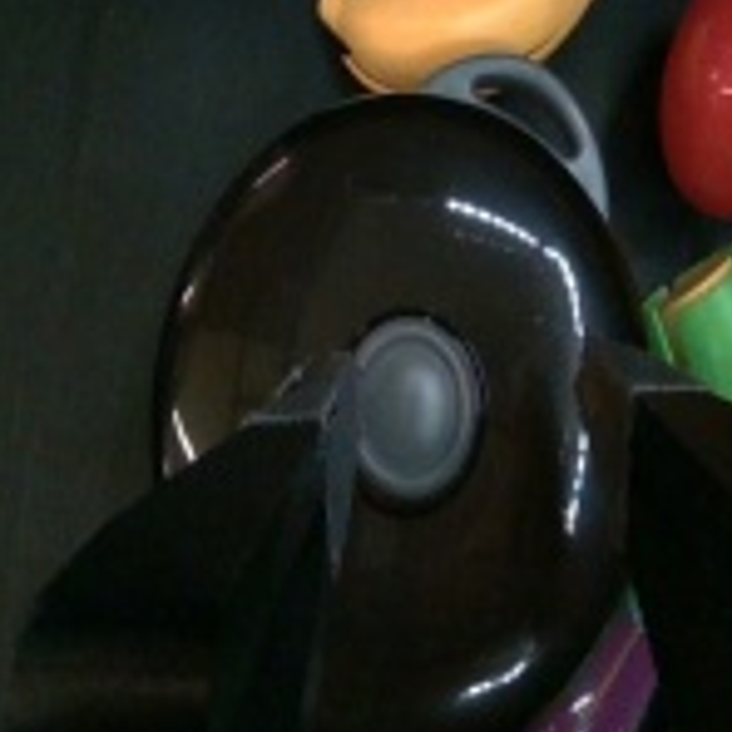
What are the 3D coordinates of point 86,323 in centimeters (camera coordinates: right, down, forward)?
(-8.3, -1.0, 23.9)

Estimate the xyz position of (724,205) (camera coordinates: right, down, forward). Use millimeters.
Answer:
(102, -34, 211)

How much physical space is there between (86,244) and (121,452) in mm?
48

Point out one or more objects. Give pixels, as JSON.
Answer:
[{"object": "knob", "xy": [412, 408]}]

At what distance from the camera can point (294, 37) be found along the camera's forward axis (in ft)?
0.804

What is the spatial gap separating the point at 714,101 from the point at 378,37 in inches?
3.74

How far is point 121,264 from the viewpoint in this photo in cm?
24.0

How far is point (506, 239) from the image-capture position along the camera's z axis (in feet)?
0.482

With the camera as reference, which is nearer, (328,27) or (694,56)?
(694,56)

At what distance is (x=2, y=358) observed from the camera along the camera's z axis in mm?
239

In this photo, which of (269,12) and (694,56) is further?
(269,12)

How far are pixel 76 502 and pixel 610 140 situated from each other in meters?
0.179

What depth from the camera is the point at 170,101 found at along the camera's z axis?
0.801 feet

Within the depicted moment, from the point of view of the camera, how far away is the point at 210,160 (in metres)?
0.242

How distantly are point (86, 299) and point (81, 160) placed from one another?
0.107 feet

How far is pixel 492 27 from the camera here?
214mm

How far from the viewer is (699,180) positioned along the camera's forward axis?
20.9cm
